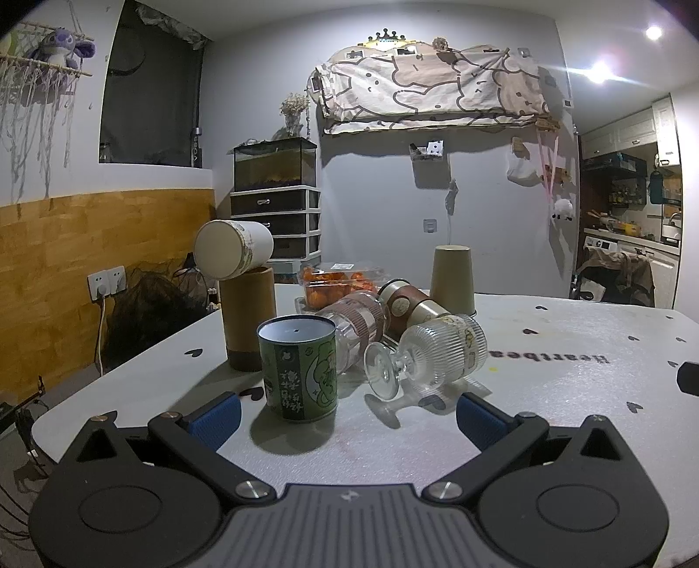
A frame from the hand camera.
- What's the camera's distance to the spot at (412, 461)? No need to be exact.
- 24 cm
- depth from camera for the tan paper cup located at (452, 279)
No need to be exact.
- 46 cm
- Tell me the distance from the viewpoint to the green printed cup located at (299, 369). No need to be exact.
- 27 cm
- Tell me the distance from the camera to the brown sleeve located at (357, 320). No need to be exact.
- 37 cm
